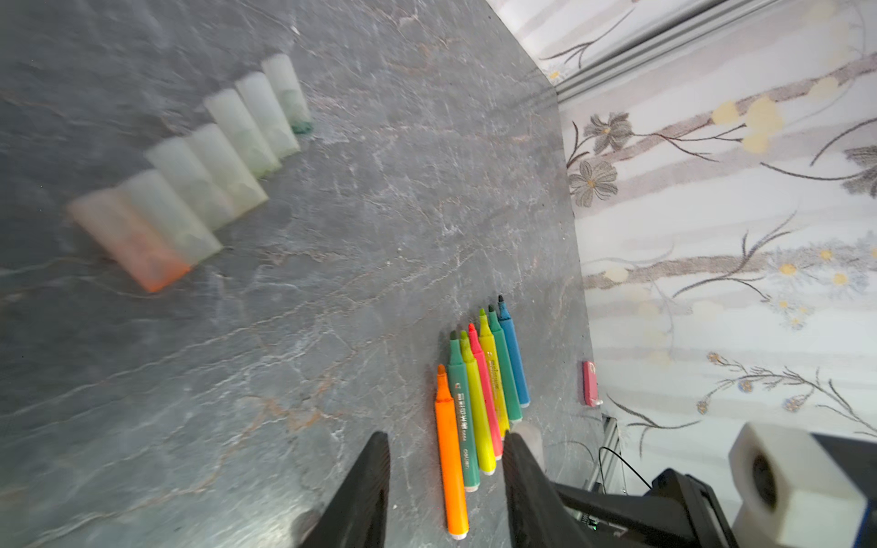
Q: Range to the pen cap seen at 254,88 in cm? Digits only.
A: 15.3
Q: Which one, up or down in the camera frame, makes the tool point straight at the pen cap seen at 254,88?
A: up
Q: Check whether the pen cap seen at 254,88 lies right of the TCP.
A: no
